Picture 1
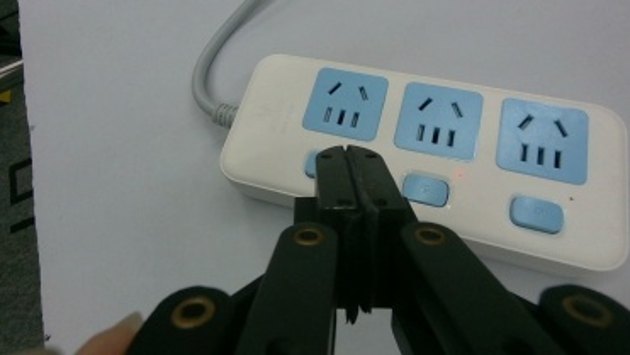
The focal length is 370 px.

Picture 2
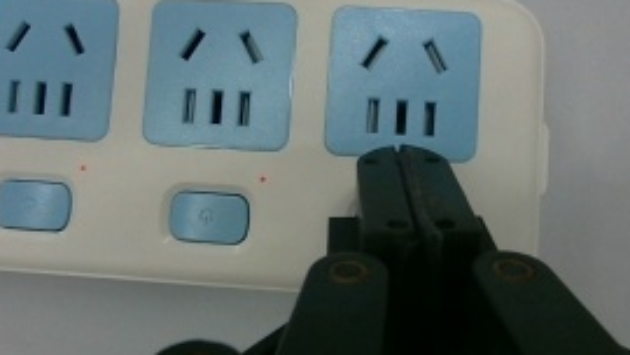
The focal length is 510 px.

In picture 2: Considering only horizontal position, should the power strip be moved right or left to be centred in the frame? Right.
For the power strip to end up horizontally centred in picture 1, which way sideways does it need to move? Left.
